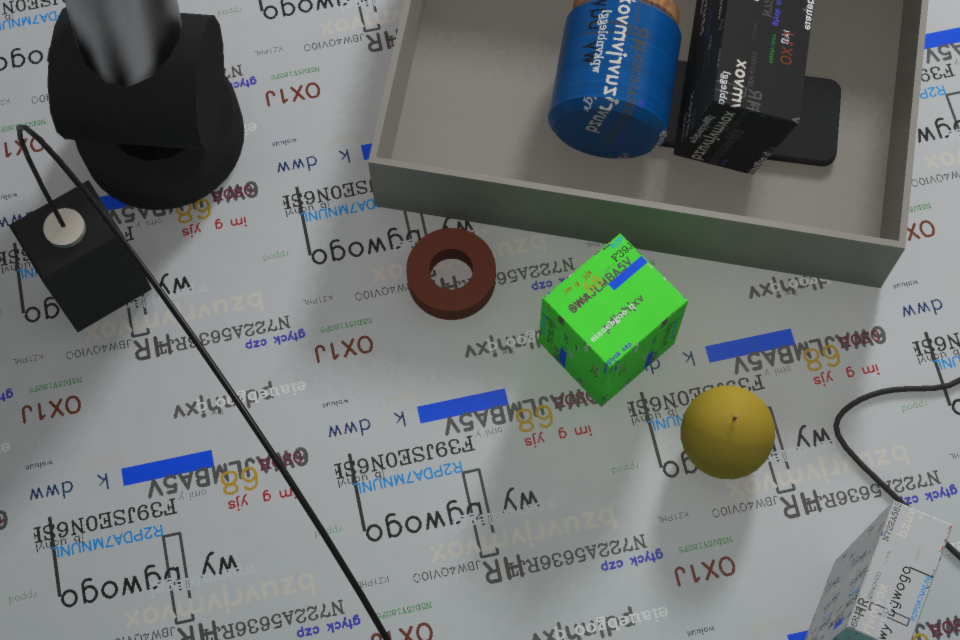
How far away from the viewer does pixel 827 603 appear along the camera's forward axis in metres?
1.057

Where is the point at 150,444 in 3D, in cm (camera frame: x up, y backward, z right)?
(-8.9, -114.7, -23.5)

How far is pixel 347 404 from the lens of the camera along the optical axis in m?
1.157

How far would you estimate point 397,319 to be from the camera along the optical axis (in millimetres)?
1180

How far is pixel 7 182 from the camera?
1220 mm

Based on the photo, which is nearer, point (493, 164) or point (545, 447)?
point (545, 447)

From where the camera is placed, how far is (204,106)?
3.702 feet

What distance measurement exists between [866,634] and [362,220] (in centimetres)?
49.1

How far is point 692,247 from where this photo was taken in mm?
1179

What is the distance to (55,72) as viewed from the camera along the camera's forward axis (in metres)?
1.099

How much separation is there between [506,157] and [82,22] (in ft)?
1.093

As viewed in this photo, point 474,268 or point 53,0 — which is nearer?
point 474,268

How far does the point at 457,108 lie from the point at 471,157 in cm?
4.3

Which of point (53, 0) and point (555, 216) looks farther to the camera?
point (53, 0)

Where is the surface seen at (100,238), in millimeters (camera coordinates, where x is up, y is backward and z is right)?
(55, -1092, -257)

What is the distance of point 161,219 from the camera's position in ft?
3.965

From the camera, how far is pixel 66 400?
1.159 meters

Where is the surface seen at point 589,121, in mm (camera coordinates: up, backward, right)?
(143, -1164, 79)

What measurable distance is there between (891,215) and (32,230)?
1.986 ft

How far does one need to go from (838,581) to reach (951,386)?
19.4cm

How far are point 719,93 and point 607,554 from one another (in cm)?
33.0
